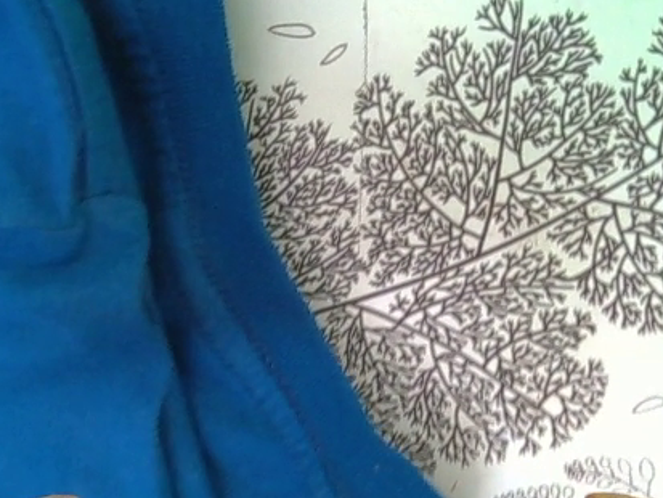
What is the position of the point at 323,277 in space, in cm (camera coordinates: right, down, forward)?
(-0.2, 0.6, 12.9)

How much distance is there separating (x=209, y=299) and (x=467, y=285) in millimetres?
51

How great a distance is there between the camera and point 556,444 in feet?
0.402

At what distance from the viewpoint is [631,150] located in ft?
0.385

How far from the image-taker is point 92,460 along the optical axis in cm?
12.6

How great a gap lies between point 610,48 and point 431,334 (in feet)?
0.204

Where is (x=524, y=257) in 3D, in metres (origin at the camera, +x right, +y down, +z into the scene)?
(0.037, 0.002, 0.122)

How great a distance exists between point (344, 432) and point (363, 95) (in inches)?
2.61

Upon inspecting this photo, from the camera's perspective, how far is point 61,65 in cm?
11.0

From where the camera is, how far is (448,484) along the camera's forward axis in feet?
0.416

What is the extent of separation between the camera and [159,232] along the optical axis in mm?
126

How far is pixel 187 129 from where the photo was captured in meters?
0.125

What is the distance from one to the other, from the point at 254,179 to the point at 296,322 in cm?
2.9

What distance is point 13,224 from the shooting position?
0.110m

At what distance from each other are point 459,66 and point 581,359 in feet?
0.198

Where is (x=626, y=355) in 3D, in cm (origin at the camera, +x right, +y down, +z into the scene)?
(5.6, 2.0, 11.9)

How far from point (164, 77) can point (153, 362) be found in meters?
0.055

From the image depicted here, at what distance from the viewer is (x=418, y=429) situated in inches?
5.01
